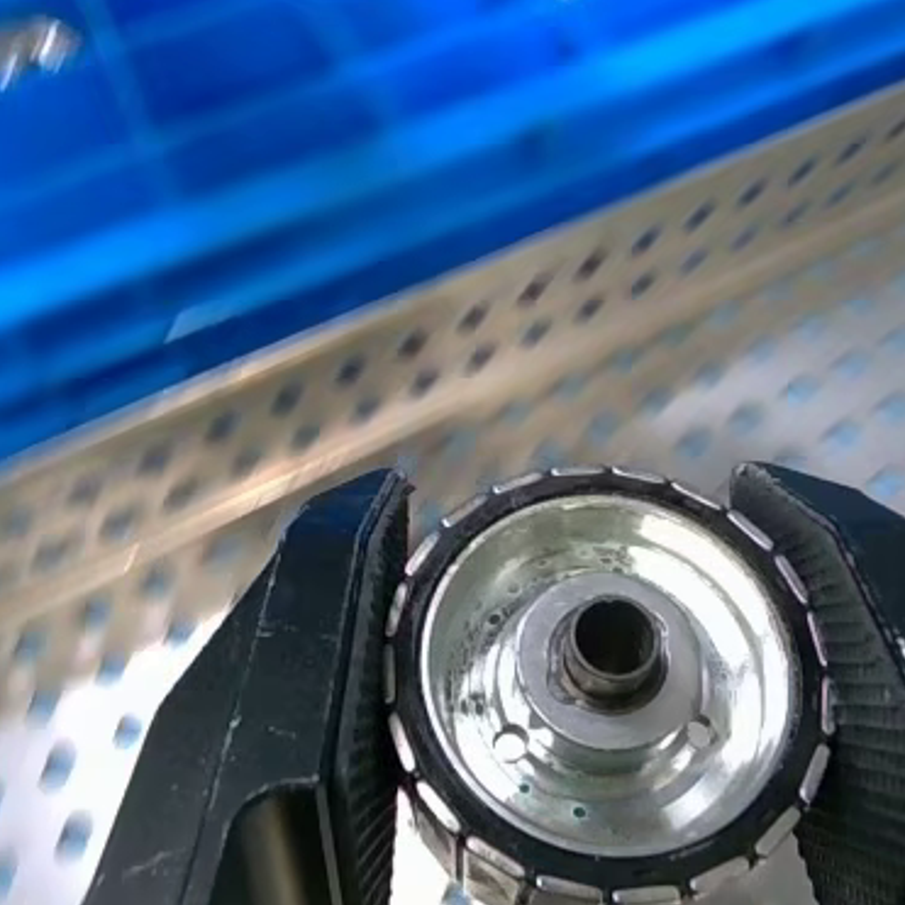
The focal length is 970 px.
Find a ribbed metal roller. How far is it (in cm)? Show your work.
Pixel: (608, 691)
Endpoints: (399, 750), (816, 638)
Apparent size = sqrt((816 - 399)^2 + (750 - 638)^2) = 432 px
True size ≈ 3.4 cm
Distance = focal length * true size / apparent size = 970 * 3.4 / 432 = 7.6 cm
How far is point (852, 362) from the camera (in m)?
0.216
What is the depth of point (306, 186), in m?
0.191
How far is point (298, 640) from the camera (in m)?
0.069
